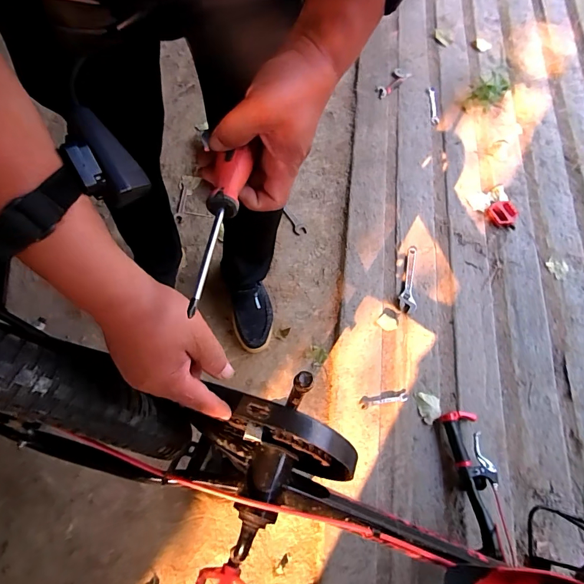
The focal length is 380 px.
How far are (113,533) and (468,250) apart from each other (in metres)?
1.134

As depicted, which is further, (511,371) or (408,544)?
(511,371)

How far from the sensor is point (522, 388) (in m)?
0.948

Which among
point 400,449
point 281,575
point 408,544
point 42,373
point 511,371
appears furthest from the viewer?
point 511,371

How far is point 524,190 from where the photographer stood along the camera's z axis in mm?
1186

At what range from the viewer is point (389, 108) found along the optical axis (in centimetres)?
129.7

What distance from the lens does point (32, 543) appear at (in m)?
0.762

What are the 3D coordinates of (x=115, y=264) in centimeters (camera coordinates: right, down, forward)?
(-12.8, -2.0, 27.0)

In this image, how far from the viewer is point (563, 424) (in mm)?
917

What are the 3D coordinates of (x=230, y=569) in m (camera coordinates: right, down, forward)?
(-0.075, 0.332, 0.453)

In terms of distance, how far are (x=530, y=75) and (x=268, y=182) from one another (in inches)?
61.23

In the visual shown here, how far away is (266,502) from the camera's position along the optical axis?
0.372 meters

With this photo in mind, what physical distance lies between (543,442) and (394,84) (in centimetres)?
119.4

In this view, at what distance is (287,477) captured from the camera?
398 mm

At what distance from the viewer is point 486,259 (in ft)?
3.563

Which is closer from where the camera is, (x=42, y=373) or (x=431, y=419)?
(x=42, y=373)

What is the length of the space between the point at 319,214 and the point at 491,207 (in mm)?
518

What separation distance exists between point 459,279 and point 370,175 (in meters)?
0.410

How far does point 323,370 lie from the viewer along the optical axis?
0.937m

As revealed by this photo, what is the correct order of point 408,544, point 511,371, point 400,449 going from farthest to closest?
point 511,371
point 400,449
point 408,544

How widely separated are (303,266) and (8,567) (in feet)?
3.016

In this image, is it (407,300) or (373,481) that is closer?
(373,481)

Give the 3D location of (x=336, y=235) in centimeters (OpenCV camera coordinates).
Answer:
(13.0, -16.7, 109.9)
